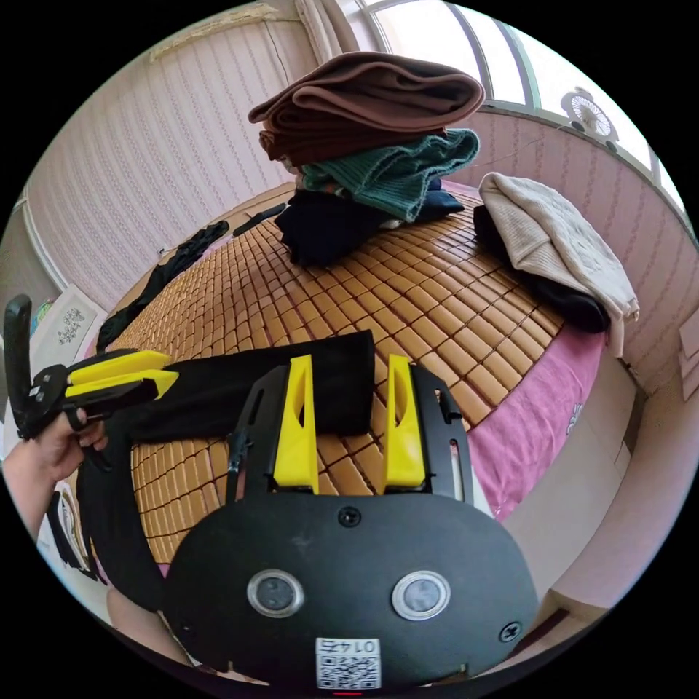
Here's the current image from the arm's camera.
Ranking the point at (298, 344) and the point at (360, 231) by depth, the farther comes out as the point at (360, 231).
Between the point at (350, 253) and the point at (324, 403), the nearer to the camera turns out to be the point at (324, 403).
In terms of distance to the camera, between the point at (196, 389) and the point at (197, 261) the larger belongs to the point at (197, 261).
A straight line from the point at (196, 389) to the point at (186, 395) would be 2.0 cm long.
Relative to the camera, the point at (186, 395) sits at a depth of 21.9 cm.
